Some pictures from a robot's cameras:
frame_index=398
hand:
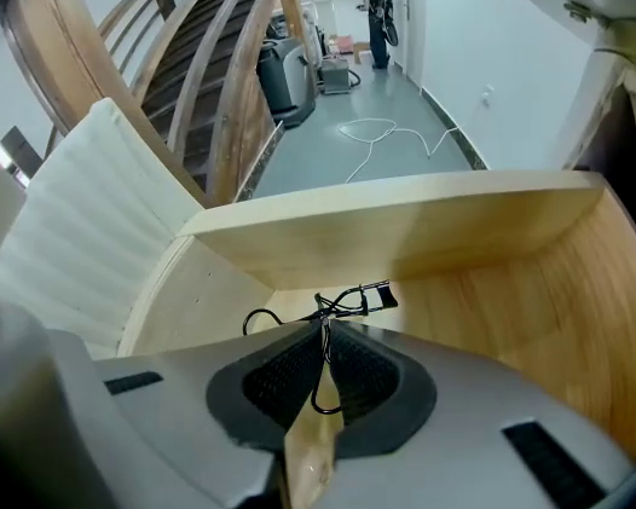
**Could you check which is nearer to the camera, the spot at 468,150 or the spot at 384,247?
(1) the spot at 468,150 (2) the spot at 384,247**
(2)

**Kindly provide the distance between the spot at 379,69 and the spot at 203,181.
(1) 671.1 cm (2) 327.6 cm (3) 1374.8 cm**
(2)

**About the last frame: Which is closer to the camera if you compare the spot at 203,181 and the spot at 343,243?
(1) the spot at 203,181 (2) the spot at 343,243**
(2)

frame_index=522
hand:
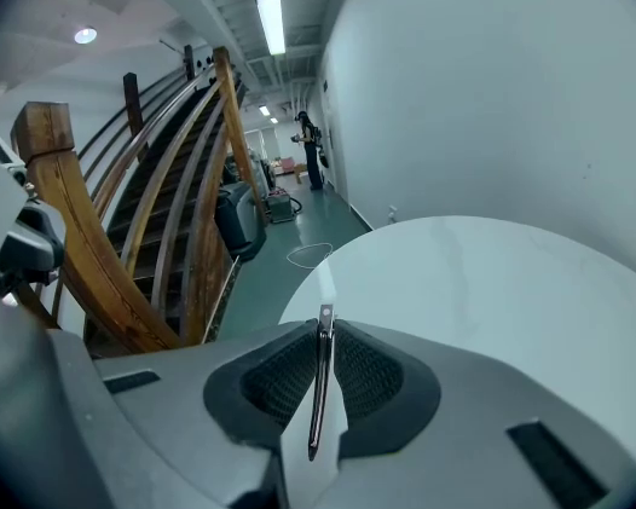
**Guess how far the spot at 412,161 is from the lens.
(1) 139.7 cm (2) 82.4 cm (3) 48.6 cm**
(2)

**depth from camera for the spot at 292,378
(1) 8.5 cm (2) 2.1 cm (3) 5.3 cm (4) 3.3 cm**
(1)

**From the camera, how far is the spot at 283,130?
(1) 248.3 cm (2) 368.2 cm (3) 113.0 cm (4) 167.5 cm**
(2)

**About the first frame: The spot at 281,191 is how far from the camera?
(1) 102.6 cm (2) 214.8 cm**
(1)

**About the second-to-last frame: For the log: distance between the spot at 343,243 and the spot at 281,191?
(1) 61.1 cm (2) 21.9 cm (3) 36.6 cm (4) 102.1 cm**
(4)

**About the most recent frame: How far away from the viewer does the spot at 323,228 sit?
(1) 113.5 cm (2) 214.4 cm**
(2)

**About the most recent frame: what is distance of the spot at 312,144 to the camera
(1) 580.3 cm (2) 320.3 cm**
(2)

